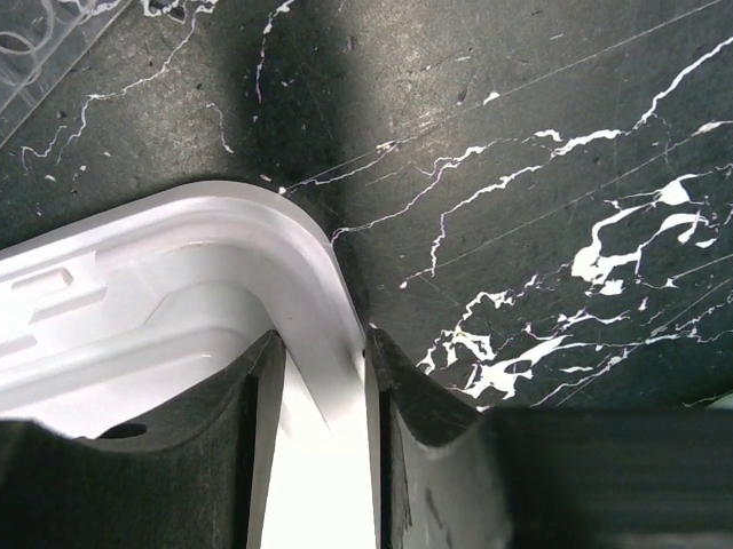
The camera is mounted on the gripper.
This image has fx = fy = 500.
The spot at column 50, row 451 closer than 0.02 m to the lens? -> no
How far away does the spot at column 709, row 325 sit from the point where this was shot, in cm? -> 18.0 cm
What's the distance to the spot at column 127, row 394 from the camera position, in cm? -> 14.9 cm
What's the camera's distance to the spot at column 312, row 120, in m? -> 0.125 m
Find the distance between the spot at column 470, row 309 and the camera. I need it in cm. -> 16.3 cm
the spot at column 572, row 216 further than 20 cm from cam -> no
